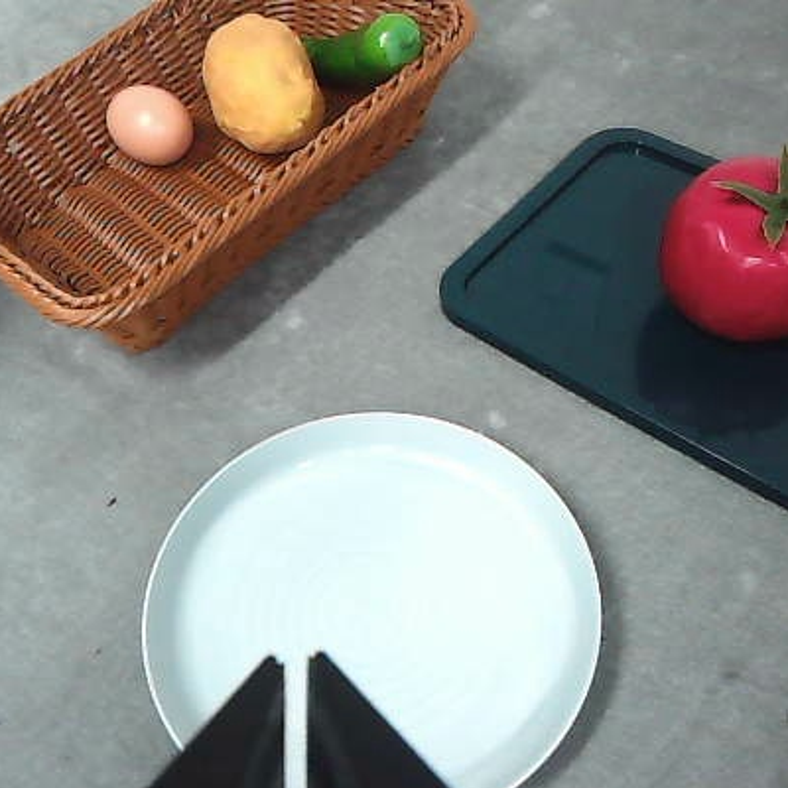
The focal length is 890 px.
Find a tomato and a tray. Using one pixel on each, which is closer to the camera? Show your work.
Tomato: at (763, 245), depth ≈ 36.2 cm
Tray: at (631, 318), depth ≈ 42.9 cm
Comparison: 36.2 < 42.9
Closer to the camera: tomato
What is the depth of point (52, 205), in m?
0.548
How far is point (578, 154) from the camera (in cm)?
48.9
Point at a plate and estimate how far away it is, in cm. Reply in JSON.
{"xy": [373, 601], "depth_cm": 37.6}
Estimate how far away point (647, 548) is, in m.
0.369
